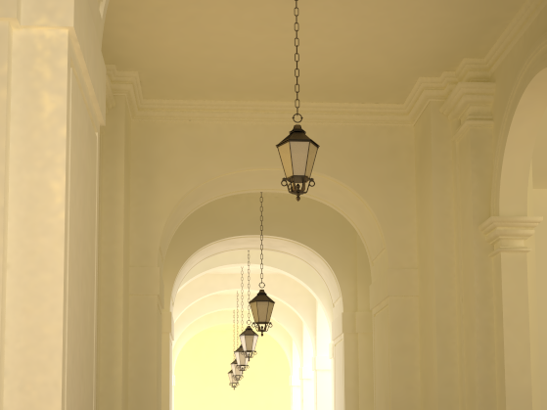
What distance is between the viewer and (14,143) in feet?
15.5

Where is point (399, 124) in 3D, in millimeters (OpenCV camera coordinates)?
(2005, -1243, 14101)

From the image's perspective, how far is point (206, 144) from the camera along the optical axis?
542 inches

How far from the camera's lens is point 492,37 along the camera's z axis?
11.9m

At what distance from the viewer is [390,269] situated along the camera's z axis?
529 inches

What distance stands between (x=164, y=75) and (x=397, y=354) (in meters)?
5.42

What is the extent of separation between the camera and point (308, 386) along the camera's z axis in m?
30.0

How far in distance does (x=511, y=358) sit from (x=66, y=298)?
788 cm

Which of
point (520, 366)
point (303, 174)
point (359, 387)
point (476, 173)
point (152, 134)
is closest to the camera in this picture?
point (303, 174)

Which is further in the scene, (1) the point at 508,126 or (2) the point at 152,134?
(2) the point at 152,134

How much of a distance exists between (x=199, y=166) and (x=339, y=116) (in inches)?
92.1

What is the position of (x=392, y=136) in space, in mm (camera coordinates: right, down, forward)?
(1893, -1058, 14045)

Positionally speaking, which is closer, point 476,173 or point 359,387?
point 476,173

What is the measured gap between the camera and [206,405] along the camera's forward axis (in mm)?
38559

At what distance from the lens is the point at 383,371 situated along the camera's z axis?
44.6 ft

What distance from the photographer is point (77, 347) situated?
4964 millimetres

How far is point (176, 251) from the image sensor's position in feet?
58.5

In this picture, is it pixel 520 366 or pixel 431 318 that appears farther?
pixel 431 318

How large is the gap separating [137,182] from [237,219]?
191 inches

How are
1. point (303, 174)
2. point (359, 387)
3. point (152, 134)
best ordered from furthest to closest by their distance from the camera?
point (359, 387) > point (152, 134) > point (303, 174)

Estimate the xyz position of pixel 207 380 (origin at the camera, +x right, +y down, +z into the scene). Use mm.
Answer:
(-3030, 8022, 38877)

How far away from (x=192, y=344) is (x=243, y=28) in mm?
29233

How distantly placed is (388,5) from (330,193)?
414 centimetres
